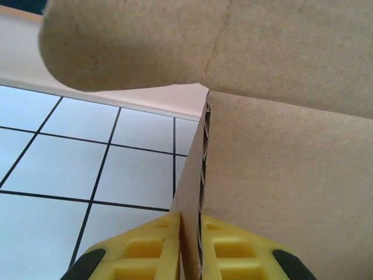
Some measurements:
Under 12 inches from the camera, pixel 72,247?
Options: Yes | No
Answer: Yes
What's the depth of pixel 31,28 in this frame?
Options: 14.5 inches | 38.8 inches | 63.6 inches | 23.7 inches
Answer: 14.5 inches
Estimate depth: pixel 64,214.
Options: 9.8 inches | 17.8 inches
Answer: 9.8 inches
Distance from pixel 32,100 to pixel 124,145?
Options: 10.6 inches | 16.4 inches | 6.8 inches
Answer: 6.8 inches
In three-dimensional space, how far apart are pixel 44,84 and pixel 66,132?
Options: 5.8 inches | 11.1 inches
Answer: 5.8 inches
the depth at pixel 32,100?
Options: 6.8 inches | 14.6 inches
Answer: 14.6 inches
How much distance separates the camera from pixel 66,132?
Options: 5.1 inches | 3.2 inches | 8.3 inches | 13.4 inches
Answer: 13.4 inches
